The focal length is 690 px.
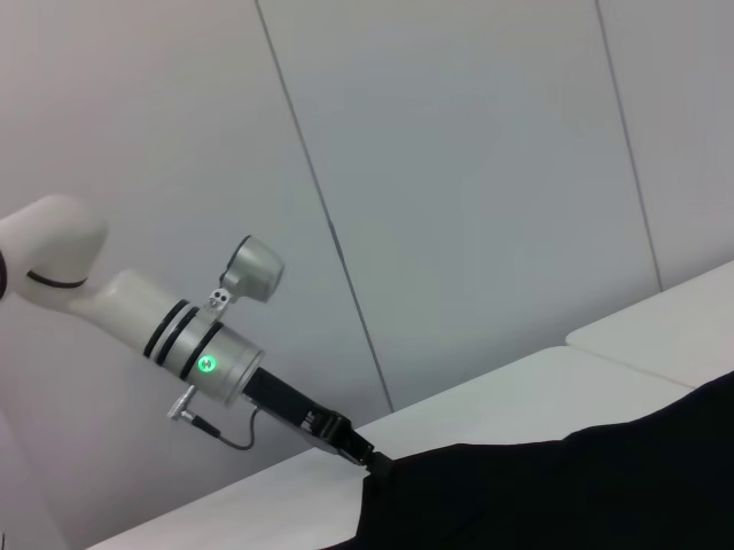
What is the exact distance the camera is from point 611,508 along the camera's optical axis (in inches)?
19.93

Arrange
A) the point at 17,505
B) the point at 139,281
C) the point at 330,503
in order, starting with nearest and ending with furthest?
the point at 139,281 → the point at 330,503 → the point at 17,505

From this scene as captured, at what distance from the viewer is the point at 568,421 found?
0.66 m

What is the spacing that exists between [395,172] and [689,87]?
39.3cm

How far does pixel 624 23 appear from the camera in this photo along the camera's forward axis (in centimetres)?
84.8

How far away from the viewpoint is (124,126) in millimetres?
752

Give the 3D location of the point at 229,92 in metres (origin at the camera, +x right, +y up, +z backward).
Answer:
(-0.159, 0.204, -0.769)

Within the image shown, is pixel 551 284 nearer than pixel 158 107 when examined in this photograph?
No

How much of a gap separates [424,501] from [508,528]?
0.283 ft

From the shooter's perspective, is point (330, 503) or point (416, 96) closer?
point (330, 503)

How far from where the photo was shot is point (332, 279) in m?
0.84

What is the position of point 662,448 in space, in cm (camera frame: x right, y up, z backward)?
(23.1, -13.7, -56.2)

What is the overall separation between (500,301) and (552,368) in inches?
5.22

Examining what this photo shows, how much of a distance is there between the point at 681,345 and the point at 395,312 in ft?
1.07

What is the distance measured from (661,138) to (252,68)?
51.6 centimetres

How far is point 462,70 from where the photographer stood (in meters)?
0.82

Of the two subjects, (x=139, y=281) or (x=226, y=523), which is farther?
(x=226, y=523)

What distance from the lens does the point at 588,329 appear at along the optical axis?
2.831 feet

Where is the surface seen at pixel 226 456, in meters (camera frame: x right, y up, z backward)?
(-0.177, -0.215, -0.836)

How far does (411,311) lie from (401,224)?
4.41 inches

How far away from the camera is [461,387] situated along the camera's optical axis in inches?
32.50

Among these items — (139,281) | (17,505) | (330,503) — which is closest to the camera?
(139,281)

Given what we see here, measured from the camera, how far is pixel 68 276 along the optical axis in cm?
54.1
